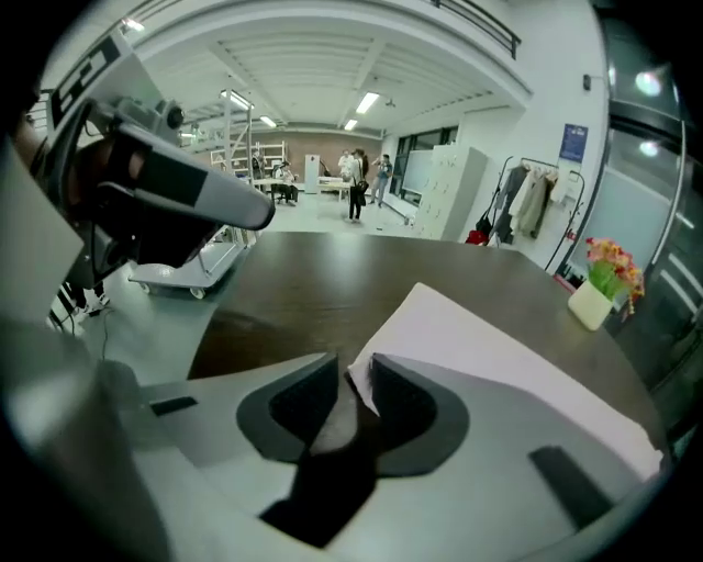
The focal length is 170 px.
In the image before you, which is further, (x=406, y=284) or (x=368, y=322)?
(x=406, y=284)

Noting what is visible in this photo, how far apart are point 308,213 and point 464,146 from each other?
3548mm

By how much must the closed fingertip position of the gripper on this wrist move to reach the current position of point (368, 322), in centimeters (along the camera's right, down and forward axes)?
(2.1, -0.7, 4.8)

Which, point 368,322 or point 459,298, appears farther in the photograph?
point 459,298

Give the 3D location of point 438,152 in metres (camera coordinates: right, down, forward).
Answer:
(1.463, -2.126, 2.283)

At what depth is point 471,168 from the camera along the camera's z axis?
1886 millimetres

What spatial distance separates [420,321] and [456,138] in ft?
12.674

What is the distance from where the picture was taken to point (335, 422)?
3.47 inches

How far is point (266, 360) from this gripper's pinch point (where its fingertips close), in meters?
0.062

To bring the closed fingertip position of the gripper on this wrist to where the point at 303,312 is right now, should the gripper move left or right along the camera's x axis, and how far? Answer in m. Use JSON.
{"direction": "left", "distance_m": 0.042}

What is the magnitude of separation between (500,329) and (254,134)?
7470mm

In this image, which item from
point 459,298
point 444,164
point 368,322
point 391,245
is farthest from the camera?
point 444,164

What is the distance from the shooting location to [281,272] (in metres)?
0.201

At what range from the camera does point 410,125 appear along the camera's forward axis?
366.3 cm

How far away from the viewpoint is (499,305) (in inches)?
7.64

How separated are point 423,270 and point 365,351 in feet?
0.556

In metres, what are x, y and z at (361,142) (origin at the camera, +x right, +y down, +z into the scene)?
(0.290, -4.917, 5.150)

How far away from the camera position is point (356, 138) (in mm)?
5049

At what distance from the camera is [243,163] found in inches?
188.40

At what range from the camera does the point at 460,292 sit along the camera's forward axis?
8.24 inches

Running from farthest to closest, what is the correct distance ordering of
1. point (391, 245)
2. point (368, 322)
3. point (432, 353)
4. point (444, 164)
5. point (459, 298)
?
point (444, 164)
point (391, 245)
point (459, 298)
point (368, 322)
point (432, 353)

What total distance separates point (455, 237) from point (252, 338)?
320.3 cm

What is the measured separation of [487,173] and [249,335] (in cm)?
320.0

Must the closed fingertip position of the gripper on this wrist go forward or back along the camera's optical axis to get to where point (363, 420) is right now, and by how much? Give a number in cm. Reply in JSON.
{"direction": "back", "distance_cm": 2.0}

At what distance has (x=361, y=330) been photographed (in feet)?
0.479

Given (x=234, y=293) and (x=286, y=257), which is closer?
(x=234, y=293)

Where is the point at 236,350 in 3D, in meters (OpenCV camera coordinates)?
(-0.095, 0.062, 0.111)
